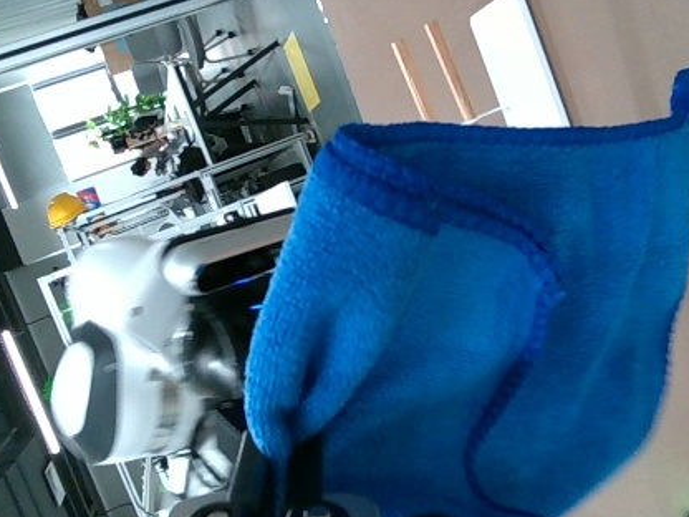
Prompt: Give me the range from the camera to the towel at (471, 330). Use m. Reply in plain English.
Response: Its depth is about 0.155 metres.

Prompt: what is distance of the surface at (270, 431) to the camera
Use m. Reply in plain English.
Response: The depth is 0.143 metres.

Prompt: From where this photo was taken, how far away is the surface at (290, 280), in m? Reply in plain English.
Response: Roughly 0.142 metres.

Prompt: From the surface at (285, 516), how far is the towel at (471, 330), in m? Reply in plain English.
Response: Somewhere around 0.061 metres.

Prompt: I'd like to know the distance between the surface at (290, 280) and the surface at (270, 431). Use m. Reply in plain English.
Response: Estimated: 0.034 metres.

